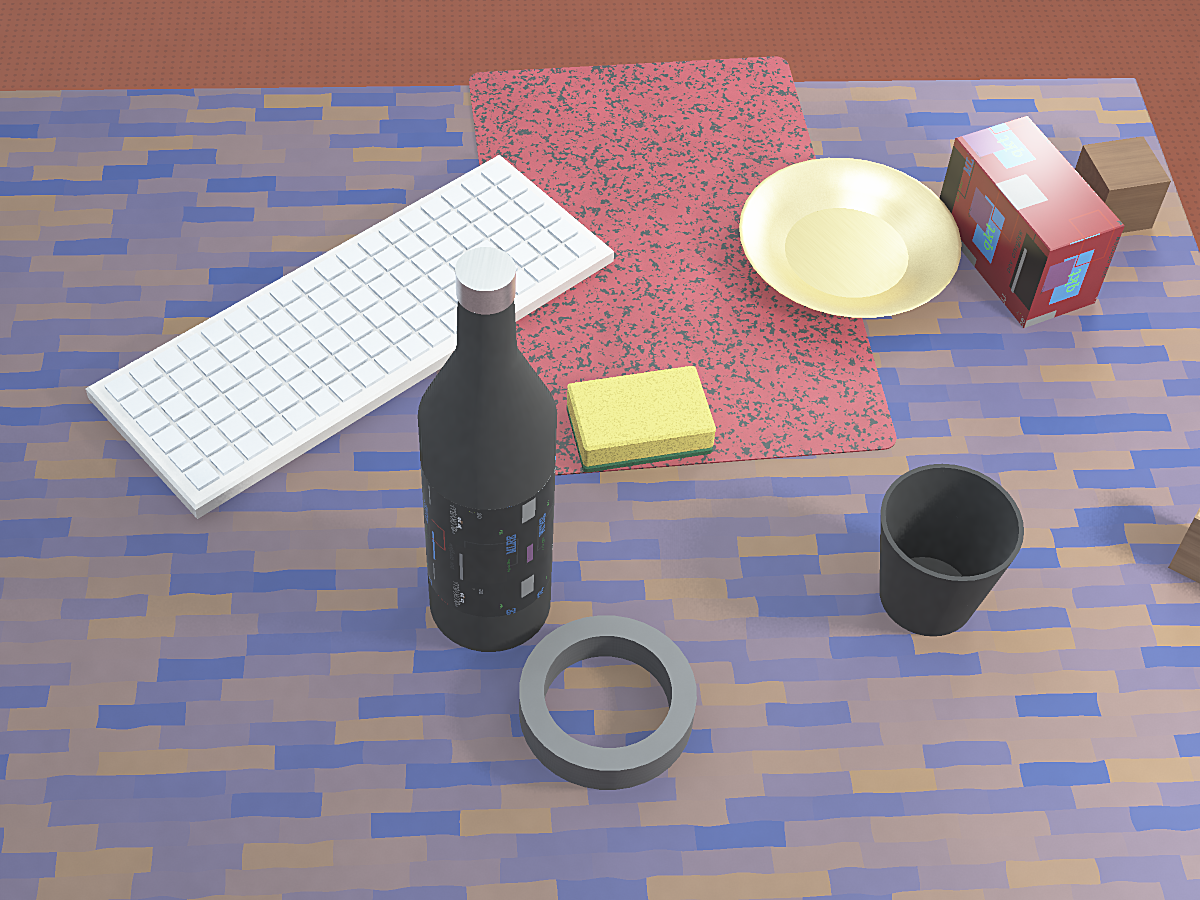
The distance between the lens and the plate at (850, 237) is 52.1 in.
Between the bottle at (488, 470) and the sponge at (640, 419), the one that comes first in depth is the bottle.
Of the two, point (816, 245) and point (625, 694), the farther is point (816, 245).
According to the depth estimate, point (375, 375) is 47.5 in from the camera.
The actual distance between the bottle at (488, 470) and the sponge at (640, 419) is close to 9.6 in.
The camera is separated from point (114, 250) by 50.8 in.
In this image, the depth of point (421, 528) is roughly 45.4 in.
